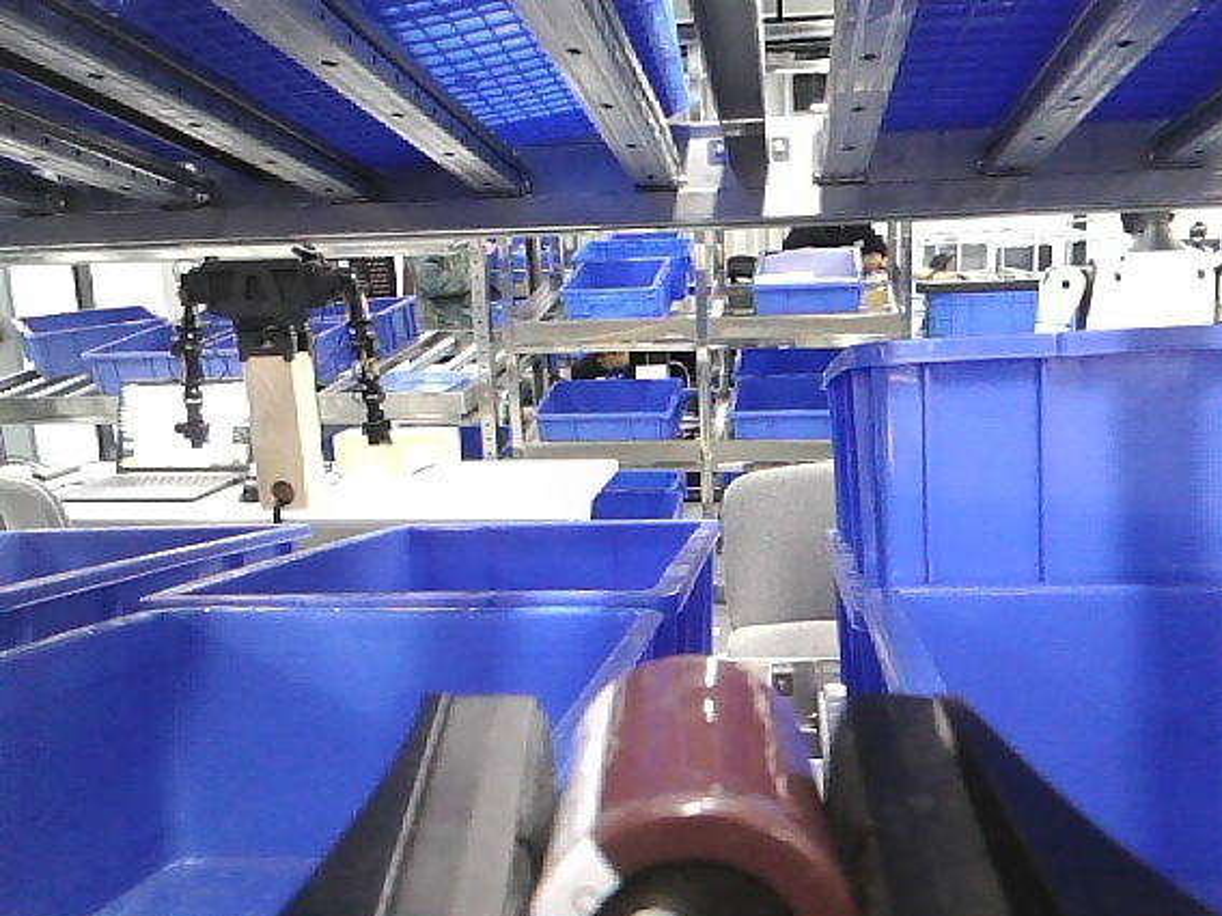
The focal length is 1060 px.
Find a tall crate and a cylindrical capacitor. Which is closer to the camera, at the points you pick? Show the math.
Tall crate: pixel (1102, 453), depth ≈ 58.1 cm
Cylindrical capacitor: pixel (695, 830), depth ≈ 8.9 cm
Depths: 8.9 < 58.1
Closer to the camera: cylindrical capacitor
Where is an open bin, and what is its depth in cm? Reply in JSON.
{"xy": [281, 731], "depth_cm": 63.9}
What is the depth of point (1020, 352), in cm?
57.7
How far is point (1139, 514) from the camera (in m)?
0.579
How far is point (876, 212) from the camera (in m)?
0.957
